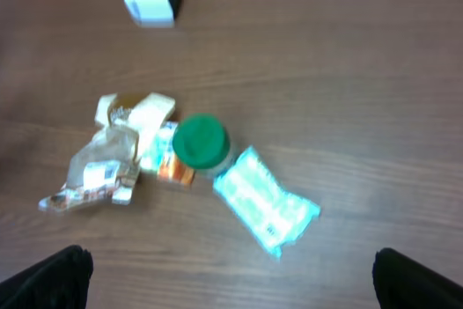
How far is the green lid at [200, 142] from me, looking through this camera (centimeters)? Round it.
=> 33 centimeters
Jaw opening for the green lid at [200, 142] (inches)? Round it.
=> 3 inches
